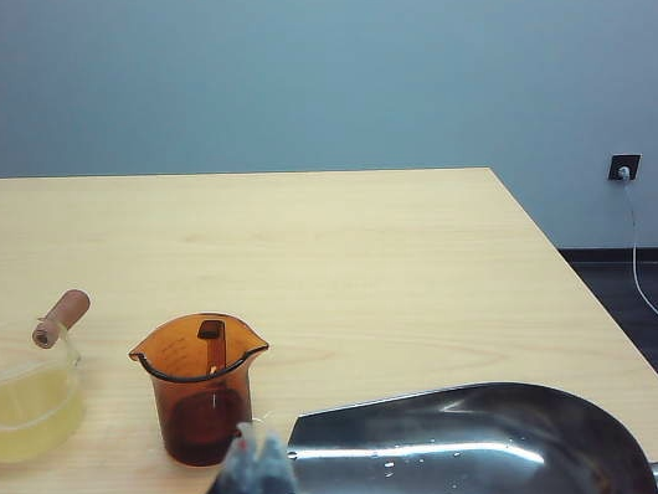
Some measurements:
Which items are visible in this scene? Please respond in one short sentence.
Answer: A brown transparent measuring cup, a clear container of yellowish liquid, a brown cylindrical handle, a dark shiny scoop-like object, a table and a wall outlet with a white cable are visible.
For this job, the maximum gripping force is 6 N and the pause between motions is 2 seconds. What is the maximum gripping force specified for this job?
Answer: 6 N
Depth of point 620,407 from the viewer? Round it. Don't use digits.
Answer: thirty-four centimetres
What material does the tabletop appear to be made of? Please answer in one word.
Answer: Wood
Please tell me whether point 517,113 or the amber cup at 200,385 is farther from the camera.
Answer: point 517,113
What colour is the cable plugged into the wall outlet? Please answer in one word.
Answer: White
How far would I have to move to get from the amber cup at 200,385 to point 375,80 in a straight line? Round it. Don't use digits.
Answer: one hundred fifty-two centimetres
